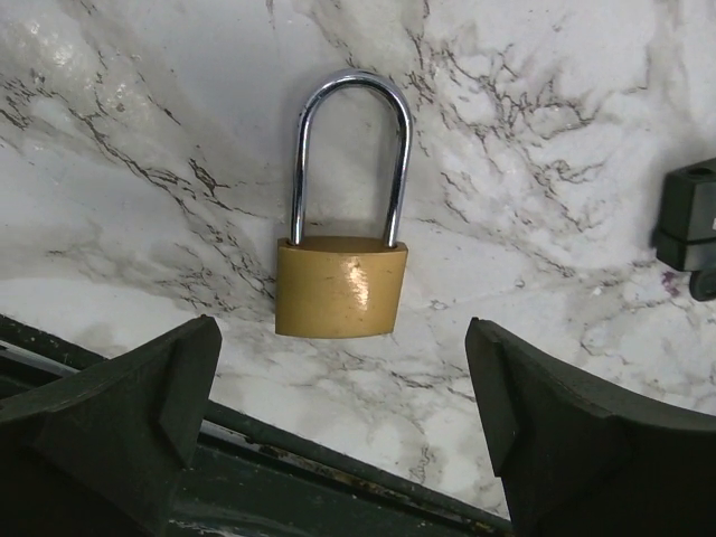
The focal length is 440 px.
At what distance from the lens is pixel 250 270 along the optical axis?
0.196m

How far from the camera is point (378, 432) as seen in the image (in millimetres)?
270

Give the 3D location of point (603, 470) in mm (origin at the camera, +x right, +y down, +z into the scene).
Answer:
(38, 31, 69)

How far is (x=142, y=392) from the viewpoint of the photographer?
0.328 feet

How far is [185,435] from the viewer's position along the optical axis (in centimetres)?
12.4

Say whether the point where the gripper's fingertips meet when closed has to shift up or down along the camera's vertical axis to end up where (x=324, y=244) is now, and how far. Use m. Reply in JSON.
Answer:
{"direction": "up", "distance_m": 0.031}

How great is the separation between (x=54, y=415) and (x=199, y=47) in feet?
0.419

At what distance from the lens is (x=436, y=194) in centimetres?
19.6

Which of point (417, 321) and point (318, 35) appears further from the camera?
point (417, 321)

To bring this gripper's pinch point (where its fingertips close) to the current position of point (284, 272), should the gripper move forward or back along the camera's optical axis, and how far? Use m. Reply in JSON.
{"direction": "forward", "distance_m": 0.036}

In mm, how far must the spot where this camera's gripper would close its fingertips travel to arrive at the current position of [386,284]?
53

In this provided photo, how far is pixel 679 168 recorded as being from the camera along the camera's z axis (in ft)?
0.706

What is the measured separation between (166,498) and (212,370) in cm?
4.3

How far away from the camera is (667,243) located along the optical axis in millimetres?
223

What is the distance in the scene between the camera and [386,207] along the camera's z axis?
19.4cm

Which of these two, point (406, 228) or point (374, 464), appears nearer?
point (406, 228)

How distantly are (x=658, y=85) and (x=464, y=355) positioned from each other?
0.160 meters

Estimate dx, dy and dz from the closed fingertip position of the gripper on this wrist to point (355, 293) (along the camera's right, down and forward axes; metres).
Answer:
(0.004, -0.010, 0.045)

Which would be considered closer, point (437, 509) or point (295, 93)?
point (295, 93)

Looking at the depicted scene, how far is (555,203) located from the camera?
0.212m

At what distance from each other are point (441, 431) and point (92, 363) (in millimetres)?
204

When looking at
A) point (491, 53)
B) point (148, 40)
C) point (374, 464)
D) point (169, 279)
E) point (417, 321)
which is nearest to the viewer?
point (148, 40)

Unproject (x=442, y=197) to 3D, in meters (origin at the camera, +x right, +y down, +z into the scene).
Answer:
(0.036, -0.034, 0.198)

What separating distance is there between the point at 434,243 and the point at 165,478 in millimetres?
146

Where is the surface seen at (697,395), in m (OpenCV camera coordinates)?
(0.252, 0.091, 0.325)

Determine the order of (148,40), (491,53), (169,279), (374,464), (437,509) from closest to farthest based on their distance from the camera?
(148,40) < (491,53) < (169,279) < (374,464) < (437,509)

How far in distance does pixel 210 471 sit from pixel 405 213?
0.191 meters
